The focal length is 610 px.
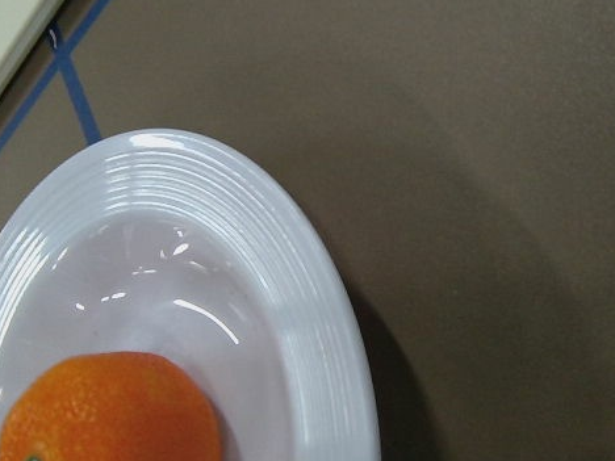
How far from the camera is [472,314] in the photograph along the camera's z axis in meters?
0.175

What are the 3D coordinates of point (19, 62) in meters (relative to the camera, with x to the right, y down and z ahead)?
(-0.165, -0.097, 0.363)

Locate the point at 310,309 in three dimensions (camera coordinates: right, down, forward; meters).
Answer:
(0.001, 0.022, 0.168)

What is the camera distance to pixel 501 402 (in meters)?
0.165

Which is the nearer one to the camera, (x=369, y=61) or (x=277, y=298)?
(x=277, y=298)

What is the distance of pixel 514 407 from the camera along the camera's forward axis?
0.533 ft

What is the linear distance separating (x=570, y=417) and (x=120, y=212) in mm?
166

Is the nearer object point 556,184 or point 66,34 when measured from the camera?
point 556,184

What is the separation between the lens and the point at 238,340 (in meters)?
0.209

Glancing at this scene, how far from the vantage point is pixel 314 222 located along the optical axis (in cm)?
21.7

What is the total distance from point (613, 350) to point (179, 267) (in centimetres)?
14.6

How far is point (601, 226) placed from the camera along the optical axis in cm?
15.7

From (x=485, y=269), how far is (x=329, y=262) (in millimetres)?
47

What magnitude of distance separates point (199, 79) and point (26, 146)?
0.138 metres

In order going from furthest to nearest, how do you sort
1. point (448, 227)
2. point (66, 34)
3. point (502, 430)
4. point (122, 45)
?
1. point (66, 34)
2. point (122, 45)
3. point (448, 227)
4. point (502, 430)

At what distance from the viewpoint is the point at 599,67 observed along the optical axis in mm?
164

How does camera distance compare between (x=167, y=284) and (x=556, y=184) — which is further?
(x=167, y=284)

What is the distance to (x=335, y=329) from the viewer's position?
162mm

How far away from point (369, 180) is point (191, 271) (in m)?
0.072

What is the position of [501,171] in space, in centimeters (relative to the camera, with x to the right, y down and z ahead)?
(5.7, -1.8, 17.7)

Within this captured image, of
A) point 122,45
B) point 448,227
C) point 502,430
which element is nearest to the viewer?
point 502,430

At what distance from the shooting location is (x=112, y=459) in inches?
6.98

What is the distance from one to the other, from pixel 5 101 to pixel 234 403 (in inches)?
10.39
